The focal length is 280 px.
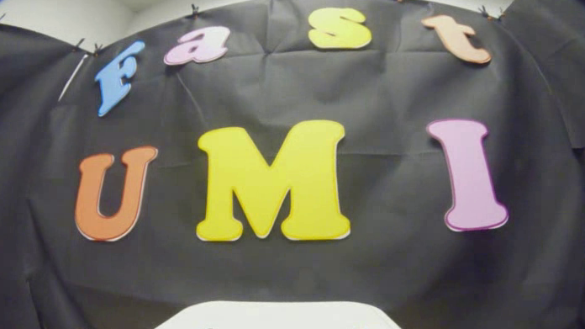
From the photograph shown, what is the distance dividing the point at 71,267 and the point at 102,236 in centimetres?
19.1

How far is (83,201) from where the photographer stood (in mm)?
634

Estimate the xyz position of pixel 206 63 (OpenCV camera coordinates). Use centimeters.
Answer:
(-26.0, -37.7, 76.7)

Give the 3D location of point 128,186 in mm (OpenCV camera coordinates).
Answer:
(-448, 41, 641)

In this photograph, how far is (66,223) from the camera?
605 millimetres

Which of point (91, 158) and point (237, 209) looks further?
point (91, 158)

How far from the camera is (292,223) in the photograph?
21.97 inches

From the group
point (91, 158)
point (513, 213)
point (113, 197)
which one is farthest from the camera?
point (91, 158)

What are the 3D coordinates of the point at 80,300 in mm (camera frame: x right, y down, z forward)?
(-659, 409, 522)

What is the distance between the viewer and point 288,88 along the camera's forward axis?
689mm

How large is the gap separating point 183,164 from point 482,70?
0.90 metres

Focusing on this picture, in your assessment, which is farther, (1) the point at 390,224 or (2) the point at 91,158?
(2) the point at 91,158

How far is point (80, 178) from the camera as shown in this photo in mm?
665

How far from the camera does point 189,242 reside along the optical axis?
0.57 m

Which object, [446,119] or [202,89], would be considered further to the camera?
[202,89]

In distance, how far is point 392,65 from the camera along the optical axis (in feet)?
2.23

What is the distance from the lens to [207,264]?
0.54m

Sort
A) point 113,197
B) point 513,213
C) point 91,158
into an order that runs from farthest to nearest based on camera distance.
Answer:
point 91,158
point 113,197
point 513,213

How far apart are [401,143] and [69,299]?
1.08 meters

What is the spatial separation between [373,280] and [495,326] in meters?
0.38

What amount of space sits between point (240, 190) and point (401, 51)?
0.64 metres

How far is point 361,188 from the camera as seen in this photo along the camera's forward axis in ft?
1.86

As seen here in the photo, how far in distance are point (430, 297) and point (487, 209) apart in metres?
0.26
